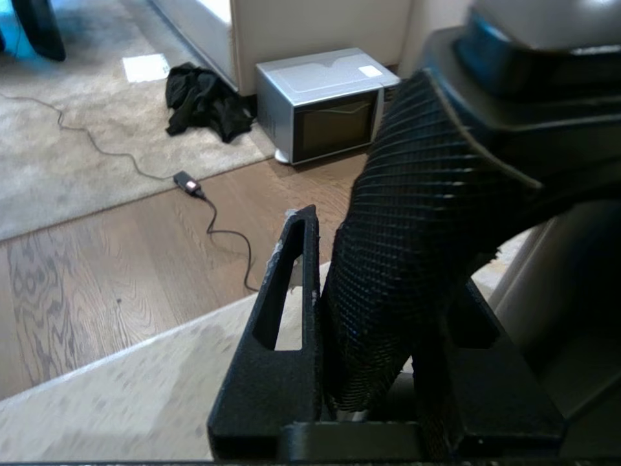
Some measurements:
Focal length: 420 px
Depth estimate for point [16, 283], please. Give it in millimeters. 1217
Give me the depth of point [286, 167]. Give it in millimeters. 1645
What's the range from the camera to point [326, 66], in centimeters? 169.1
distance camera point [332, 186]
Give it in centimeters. 159.1
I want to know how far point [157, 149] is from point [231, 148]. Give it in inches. 11.4
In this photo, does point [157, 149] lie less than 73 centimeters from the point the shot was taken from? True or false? false
